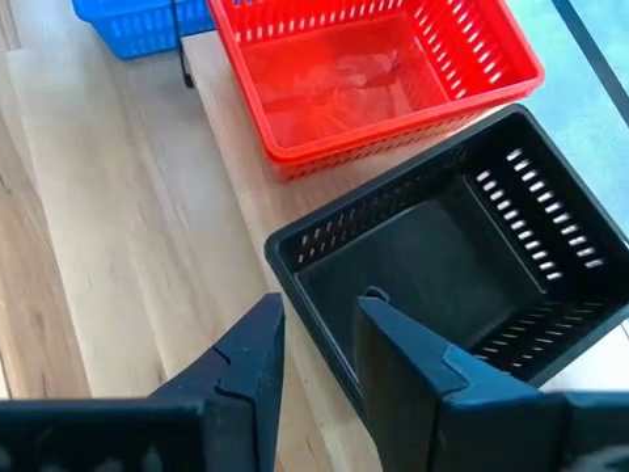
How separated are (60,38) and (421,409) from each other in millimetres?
338

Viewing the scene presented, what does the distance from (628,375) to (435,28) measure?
266mm

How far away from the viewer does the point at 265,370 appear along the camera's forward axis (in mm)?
66

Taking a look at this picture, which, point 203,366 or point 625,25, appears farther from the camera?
point 625,25

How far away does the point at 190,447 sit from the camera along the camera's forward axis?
0.035 meters

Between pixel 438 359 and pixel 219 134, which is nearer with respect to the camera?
pixel 438 359

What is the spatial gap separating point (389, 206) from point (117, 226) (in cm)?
17.2

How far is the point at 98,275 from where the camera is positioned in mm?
254

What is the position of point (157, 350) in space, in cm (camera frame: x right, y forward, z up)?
(-9.5, 25.2, -7.0)

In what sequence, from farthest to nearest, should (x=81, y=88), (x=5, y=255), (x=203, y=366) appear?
(x=81, y=88)
(x=5, y=255)
(x=203, y=366)

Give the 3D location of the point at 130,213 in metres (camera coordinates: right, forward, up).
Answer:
(-0.120, 0.268, 0.015)

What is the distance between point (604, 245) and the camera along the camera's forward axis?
237mm

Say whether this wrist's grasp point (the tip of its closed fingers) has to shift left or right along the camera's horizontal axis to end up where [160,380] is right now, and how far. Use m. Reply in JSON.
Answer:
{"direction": "left", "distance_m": 0.094}

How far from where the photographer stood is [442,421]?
62mm

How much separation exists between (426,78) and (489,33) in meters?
0.053

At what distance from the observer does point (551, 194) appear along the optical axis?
0.255 meters

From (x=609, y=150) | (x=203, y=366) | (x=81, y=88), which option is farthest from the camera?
(x=609, y=150)

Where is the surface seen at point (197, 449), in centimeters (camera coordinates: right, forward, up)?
(-1.0, 3.5, -1.8)

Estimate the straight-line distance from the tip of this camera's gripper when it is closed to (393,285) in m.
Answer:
0.169

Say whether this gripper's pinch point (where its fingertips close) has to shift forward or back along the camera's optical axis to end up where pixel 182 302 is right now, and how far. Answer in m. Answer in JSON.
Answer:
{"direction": "forward", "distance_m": 0.152}

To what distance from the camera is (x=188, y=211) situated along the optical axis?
277 millimetres

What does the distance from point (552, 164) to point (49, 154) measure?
0.307 meters

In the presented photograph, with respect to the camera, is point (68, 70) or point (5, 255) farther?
point (68, 70)

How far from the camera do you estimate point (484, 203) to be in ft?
0.970

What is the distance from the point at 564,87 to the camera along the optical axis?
1058 mm

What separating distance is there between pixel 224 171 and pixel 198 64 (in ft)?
0.279

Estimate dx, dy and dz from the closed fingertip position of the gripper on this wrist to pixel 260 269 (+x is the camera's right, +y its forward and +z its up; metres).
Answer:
(-0.038, 0.169, -0.003)
